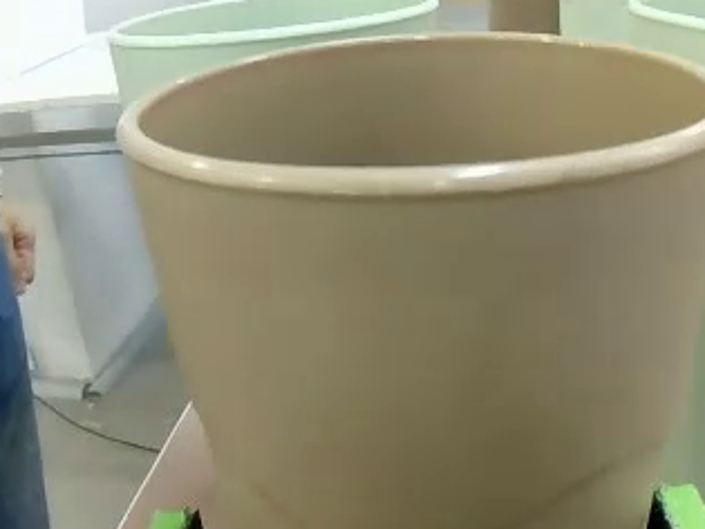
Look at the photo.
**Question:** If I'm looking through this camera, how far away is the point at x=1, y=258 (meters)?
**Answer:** 0.603 meters

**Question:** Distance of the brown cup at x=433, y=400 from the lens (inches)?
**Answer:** 3.1 inches

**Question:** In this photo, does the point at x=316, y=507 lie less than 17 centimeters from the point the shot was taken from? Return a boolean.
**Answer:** true

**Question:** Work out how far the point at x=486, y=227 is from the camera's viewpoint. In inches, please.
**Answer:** 2.7 inches

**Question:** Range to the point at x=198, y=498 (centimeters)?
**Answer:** 27.5 centimeters

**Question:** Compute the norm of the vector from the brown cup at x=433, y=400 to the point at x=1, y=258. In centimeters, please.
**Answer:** 59.8 centimeters

